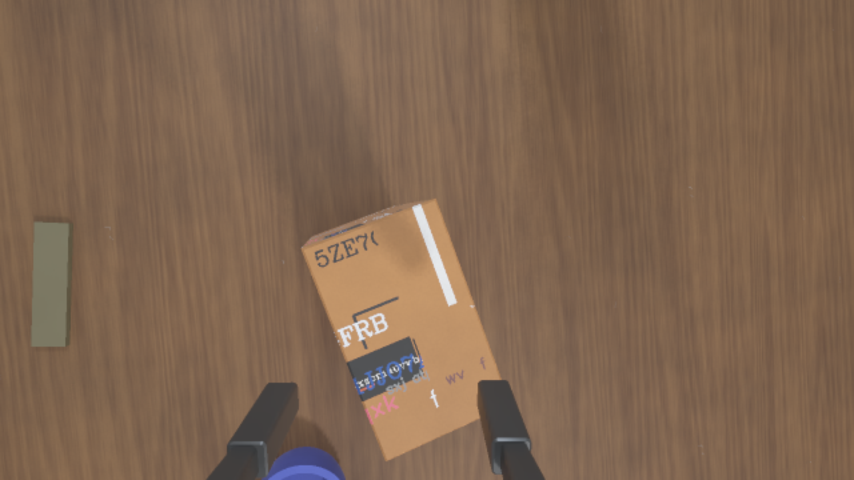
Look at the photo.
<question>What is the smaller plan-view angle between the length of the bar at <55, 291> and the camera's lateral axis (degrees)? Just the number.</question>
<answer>87</answer>
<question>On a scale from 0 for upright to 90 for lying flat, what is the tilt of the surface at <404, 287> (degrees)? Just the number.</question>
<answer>90</answer>
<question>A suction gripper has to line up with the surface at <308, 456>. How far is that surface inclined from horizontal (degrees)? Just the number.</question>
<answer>85</answer>
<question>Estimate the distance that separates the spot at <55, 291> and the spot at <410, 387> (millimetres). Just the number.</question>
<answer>213</answer>
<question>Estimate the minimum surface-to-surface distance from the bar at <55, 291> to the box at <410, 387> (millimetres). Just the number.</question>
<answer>127</answer>
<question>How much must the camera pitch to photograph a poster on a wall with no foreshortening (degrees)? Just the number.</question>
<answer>79</answer>
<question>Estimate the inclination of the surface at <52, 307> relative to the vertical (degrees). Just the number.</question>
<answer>90</answer>
